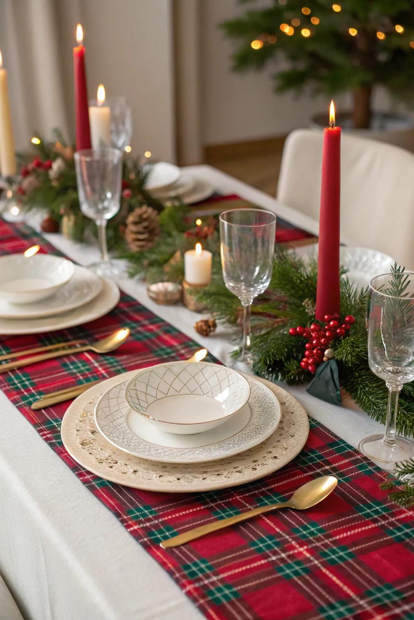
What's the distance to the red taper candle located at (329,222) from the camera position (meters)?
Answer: Around 1.44 meters.
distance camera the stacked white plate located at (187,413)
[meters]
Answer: Depth: 1.35 meters.
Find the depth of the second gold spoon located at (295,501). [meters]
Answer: Roughly 1.23 meters.
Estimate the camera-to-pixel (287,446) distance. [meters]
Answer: It's 1.31 meters away.
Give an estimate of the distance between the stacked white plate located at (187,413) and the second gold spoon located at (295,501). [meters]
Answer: Just about 0.19 meters.
